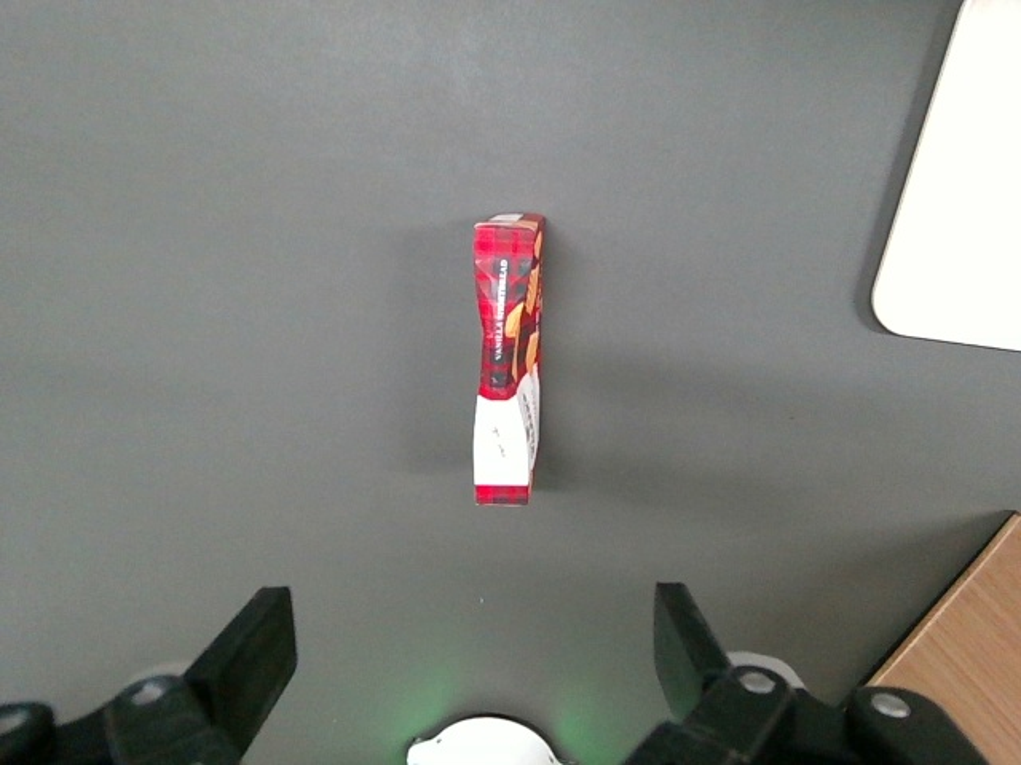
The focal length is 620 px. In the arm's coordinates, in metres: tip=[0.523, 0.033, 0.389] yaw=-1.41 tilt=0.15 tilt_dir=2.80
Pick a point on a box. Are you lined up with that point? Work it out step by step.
Box: at (508, 239)
Spot straight below the gripper: (526, 339)
Gap right in the image ≈ -0.011 m
Gap up in the image ≈ 0.073 m
Image right, in the arm's axes = (cos(yaw), sin(yaw)) = (cos(-1.41), sin(-1.41)) = (0.160, -0.987)
Image up, in the arm's axes = (-sin(yaw), cos(yaw)) = (0.987, 0.160)
Move = gap right × image right + gap up × image up = -0.011 × (0.160, -0.987) + 0.073 × (0.987, 0.160) = (0.070, 0.023) m
Goal = tip + move = (0.523, 0.033) + (0.070, 0.023) = (0.593, 0.056) m
Distance to move = √(0.070² + 0.023²) = 0.074 m
Lined up (within 0.02 m)? 0.074 ≥ 0.02, so no
